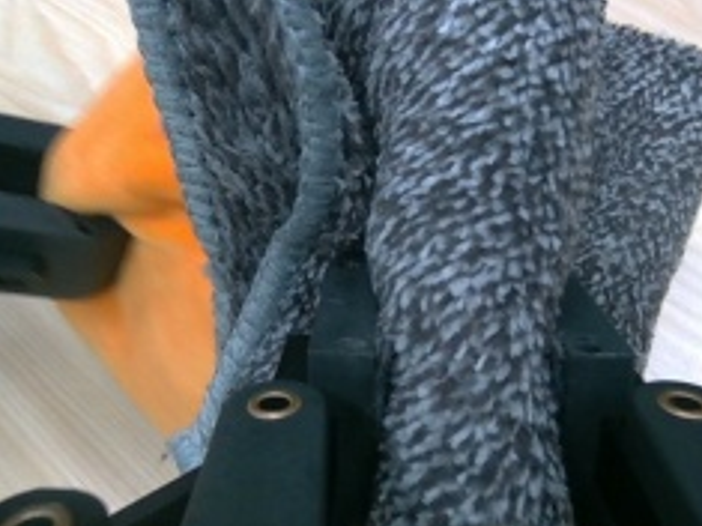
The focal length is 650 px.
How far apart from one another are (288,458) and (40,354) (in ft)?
0.632

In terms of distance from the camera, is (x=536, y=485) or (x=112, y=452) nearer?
(x=536, y=485)

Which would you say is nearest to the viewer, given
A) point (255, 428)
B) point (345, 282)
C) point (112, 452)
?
point (255, 428)

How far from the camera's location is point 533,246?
0.076 meters

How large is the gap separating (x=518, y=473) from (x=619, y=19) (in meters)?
0.252

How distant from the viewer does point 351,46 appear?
0.290ft

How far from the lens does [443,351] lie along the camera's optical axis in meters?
0.074

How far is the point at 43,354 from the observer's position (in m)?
0.227

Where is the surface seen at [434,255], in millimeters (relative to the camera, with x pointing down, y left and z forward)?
(-1, -10, 76)

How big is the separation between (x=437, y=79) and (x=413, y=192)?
0.047 ft

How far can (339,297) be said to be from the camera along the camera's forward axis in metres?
0.087

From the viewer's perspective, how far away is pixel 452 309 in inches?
2.94

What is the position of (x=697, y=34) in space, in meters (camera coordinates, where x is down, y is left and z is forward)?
(-0.094, -0.142, 0.257)

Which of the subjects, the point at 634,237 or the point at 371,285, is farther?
the point at 634,237

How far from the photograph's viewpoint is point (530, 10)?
7.7 cm

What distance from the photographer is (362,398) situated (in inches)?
2.96

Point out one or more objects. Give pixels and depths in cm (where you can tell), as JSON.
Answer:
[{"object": "grey towel", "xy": [458, 112], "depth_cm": 7.8}, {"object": "orange cloth", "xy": [135, 246]}]
